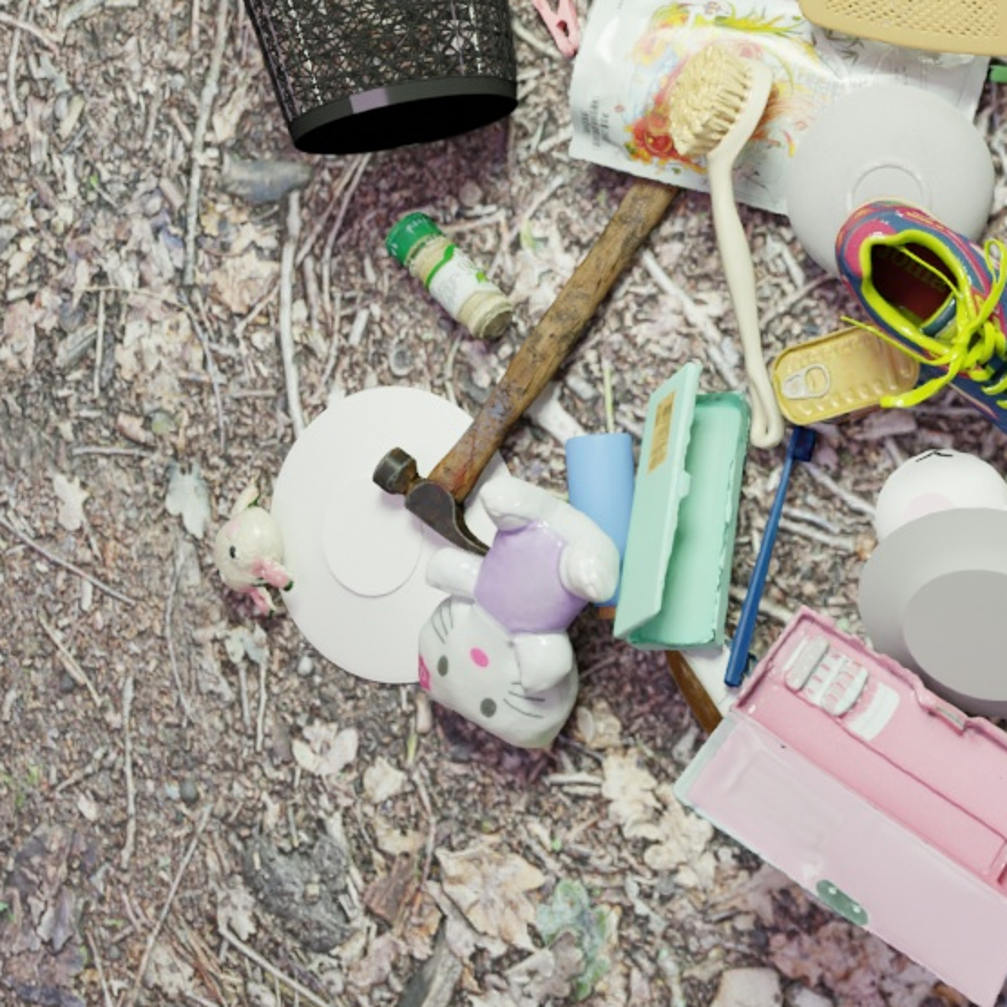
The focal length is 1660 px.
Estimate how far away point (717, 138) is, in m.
1.070
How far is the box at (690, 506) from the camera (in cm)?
111.4
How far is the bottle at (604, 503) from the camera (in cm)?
118.7
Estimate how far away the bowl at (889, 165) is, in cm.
106.8
